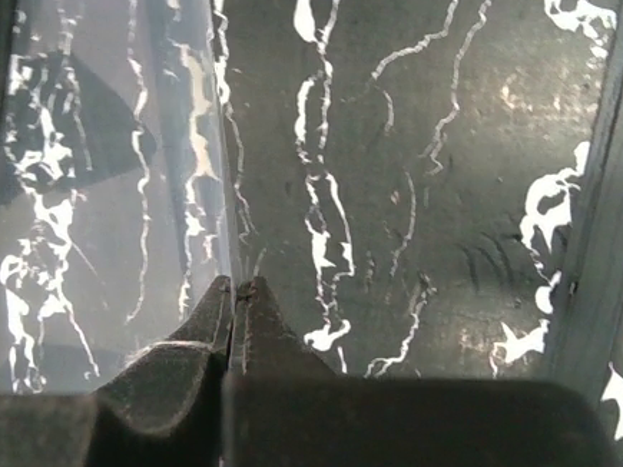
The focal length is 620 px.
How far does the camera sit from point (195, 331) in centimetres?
10.4

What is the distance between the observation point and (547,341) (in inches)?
9.28

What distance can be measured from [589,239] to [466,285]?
47 mm

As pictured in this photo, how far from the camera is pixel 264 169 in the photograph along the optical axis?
276 mm

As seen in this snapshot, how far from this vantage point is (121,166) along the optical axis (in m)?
0.31

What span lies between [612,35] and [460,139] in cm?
6.1

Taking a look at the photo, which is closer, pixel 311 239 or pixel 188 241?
pixel 311 239

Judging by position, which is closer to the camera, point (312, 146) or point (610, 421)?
point (610, 421)

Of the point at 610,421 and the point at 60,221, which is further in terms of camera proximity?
the point at 60,221

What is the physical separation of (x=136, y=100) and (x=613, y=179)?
0.698 ft

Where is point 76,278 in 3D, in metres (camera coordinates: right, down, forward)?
(-0.128, 0.024, 0.330)

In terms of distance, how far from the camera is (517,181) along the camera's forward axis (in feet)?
0.77

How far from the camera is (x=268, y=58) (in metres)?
0.27

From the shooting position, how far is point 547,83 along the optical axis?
0.23 metres

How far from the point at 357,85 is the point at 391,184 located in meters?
0.04

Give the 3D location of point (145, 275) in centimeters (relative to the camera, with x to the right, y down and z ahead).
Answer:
(-8.4, 2.1, 31.0)

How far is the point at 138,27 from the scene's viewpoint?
0.30 metres

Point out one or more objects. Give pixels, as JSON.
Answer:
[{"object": "clear glass pane", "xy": [106, 153]}]
